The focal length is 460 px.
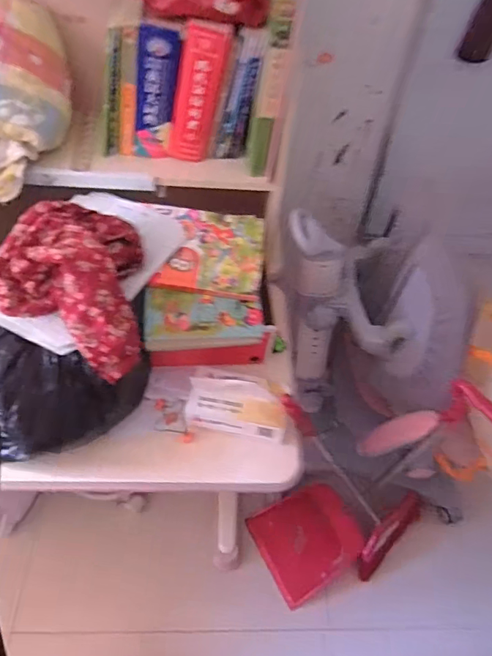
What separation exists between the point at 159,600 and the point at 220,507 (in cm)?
27.0

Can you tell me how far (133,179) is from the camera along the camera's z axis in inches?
31.06

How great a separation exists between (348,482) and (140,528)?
562 millimetres

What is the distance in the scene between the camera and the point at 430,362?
787 mm

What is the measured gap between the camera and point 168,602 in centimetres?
119.0

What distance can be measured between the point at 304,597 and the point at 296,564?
0.08m

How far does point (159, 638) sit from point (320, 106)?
1296mm

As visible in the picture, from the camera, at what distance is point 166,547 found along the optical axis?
4.038 ft

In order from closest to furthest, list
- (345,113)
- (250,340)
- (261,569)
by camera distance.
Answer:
1. (250,340)
2. (345,113)
3. (261,569)

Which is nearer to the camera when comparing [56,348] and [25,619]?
[56,348]

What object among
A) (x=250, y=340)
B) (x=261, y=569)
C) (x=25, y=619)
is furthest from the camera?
(x=261, y=569)

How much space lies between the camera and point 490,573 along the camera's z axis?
4.702ft

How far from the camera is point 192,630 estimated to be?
1.18 metres

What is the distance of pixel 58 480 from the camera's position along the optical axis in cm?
67.5

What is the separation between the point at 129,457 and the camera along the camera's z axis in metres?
0.71

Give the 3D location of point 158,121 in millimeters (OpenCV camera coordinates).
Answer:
(-144, -340, 763)

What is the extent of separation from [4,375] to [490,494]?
1.39 metres

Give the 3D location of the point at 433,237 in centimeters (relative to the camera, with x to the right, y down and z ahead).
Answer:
(31.6, -15.3, 78.2)

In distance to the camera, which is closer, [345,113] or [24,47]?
[24,47]

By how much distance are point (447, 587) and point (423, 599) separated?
0.09 metres

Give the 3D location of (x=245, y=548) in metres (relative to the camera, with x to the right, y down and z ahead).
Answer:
(-0.001, 0.585, 1.229)

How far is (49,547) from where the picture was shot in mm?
1132
